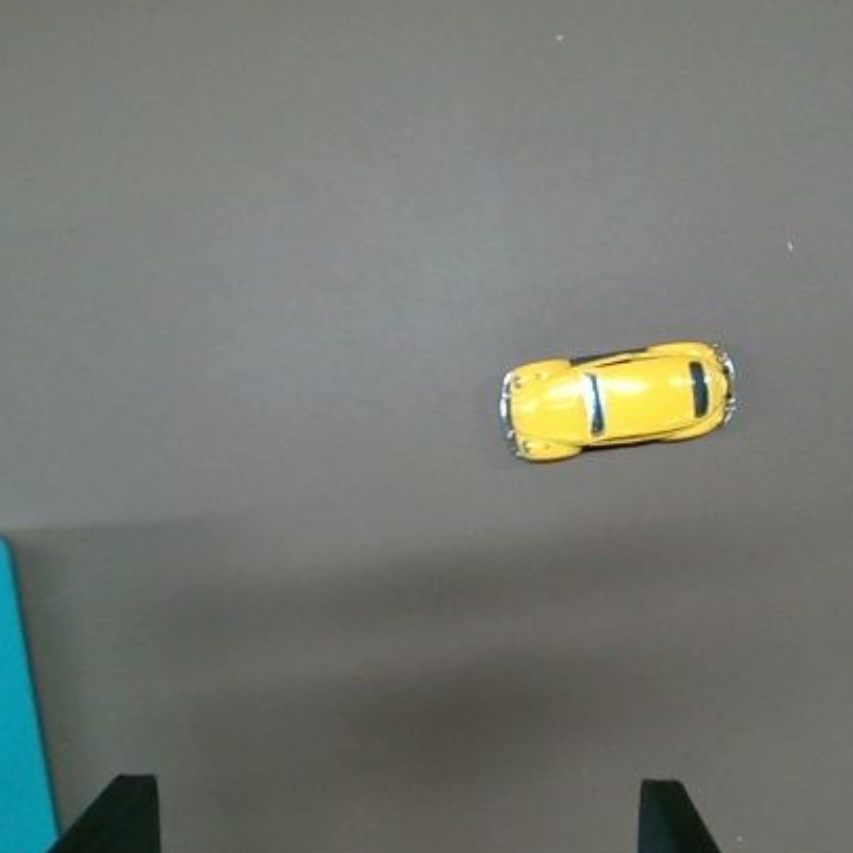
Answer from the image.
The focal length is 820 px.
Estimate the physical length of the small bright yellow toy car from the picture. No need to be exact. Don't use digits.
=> eleven centimetres
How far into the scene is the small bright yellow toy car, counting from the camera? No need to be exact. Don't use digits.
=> thirty-eight centimetres
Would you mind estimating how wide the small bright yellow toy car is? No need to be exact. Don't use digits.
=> four centimetres
